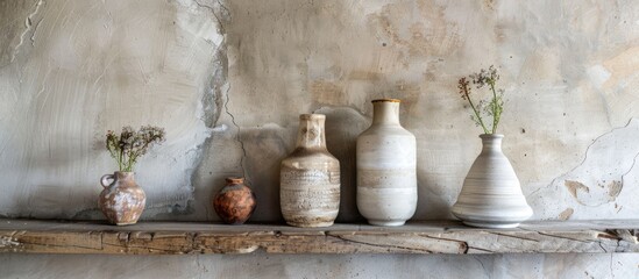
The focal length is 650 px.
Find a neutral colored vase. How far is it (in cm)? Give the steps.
Location: (387, 167)
Endpoints: (385, 99), (388, 224)
Size in the image = sqrt((388 - 385)^2 + (224 - 99)^2) = 125 px
Actual size: about 28.6 cm
Distance = focal length * actual size / size in the image = 650 * 28.6 / 125 = 148.7 cm
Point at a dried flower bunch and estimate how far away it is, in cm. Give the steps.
Location: (484, 105)
Endpoints: (478, 72), (491, 133)
Size in the image = sqrt((491 - 478)^2 + (133 - 72)^2) = 62 px
Actual size: about 14.9 cm
Distance = focal length * actual size / size in the image = 650 * 14.9 / 62 = 156.2 cm
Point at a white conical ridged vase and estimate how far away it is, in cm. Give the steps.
Location: (491, 191)
Endpoints: (489, 134), (492, 227)
Size in the image = sqrt((492 - 489)^2 + (227 - 134)^2) = 93 px
Actual size: about 20.7 cm
Distance = focal length * actual size / size in the image = 650 * 20.7 / 93 = 144.7 cm
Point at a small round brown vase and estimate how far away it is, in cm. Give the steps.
Location: (121, 198)
Endpoints: (115, 172), (128, 223)
Size in the image = sqrt((128 - 115)^2 + (223 - 172)^2) = 53 px
Actual size: about 11.8 cm
Distance = focal length * actual size / size in the image = 650 * 11.8 / 53 = 144.7 cm
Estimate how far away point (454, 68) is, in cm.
160.2
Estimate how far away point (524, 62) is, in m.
1.600
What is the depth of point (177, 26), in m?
1.612
